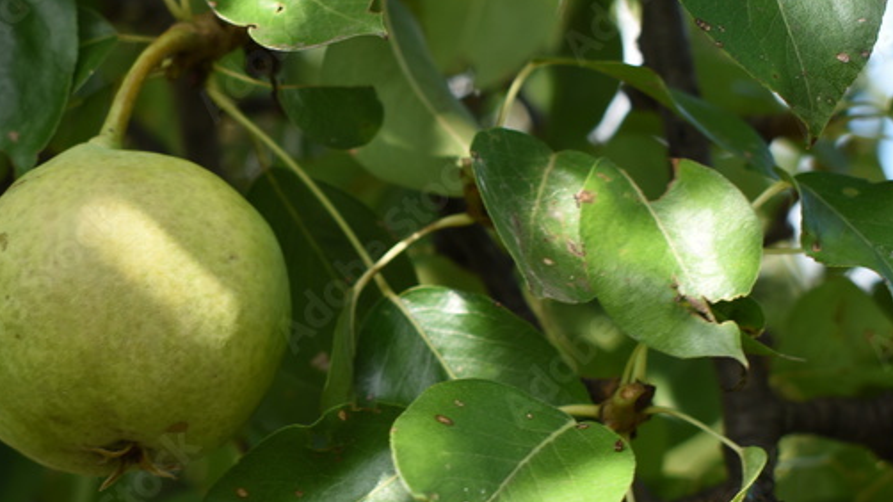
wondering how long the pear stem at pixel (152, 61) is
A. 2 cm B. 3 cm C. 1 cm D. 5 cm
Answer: B
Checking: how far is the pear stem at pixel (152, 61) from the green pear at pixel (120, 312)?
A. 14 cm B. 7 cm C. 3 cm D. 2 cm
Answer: B
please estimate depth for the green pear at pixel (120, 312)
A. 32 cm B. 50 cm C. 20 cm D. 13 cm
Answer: A
